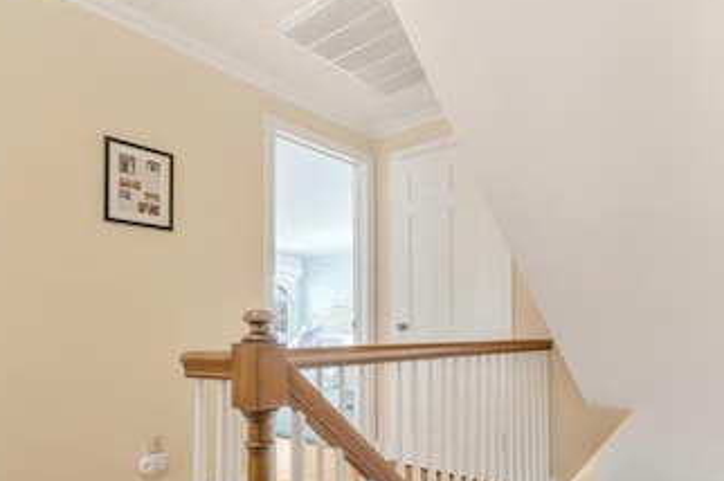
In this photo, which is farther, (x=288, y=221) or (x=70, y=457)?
(x=288, y=221)

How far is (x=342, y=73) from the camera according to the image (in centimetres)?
298

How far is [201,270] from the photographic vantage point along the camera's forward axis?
8.72 ft

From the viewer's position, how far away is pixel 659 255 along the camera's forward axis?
1.70 m

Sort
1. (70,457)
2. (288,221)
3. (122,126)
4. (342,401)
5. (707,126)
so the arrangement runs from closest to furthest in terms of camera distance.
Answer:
1. (707,126)
2. (342,401)
3. (70,457)
4. (122,126)
5. (288,221)

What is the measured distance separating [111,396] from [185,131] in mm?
1327

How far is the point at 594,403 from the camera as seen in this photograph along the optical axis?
2417 mm

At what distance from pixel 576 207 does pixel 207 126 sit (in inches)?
75.1

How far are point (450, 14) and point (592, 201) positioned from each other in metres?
0.76

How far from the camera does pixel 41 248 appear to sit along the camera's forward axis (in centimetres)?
219

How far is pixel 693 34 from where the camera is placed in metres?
1.31

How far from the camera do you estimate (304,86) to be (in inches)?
126

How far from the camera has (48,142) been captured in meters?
2.27

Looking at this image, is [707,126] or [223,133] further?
[223,133]

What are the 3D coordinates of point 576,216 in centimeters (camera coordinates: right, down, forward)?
(79, -7, 179)

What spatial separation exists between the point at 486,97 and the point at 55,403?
2063mm

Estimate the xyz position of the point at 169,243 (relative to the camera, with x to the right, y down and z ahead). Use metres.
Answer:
(-0.91, 0.05, 2.57)

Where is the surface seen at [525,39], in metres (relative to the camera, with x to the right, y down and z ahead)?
(0.49, -0.56, 1.54)

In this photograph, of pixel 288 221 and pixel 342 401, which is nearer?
pixel 342 401

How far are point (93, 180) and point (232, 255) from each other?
721 mm

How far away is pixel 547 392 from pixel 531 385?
218mm

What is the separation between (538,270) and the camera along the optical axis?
2043 mm

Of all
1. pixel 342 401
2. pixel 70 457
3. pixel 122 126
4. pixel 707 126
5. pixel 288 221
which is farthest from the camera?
pixel 288 221
